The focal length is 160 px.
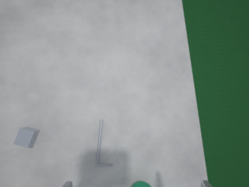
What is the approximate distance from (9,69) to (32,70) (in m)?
0.033

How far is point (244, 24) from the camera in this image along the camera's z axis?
1546 millimetres

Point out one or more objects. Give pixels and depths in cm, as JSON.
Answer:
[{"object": "block", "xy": [26, 136], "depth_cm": 24.7}]

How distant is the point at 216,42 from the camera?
146.1 centimetres

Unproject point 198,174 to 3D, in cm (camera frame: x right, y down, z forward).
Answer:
(14.5, 15.9, 31.2)

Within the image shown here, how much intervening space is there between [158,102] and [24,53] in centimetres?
24.7

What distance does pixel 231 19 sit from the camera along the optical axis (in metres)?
1.527

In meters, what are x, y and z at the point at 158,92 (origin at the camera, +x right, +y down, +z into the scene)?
(0.067, -0.001, 0.318)

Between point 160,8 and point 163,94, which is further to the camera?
point 160,8

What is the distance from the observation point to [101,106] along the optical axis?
0.970 ft

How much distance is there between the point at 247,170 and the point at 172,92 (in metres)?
1.581

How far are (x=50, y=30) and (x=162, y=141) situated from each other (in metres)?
0.284

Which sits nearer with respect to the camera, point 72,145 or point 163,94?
point 72,145

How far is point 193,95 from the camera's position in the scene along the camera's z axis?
33.0cm

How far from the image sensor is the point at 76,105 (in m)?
0.289

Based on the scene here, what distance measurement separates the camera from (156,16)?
1.104 ft

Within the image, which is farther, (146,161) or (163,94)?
(163,94)

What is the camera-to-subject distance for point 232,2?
1.552 meters
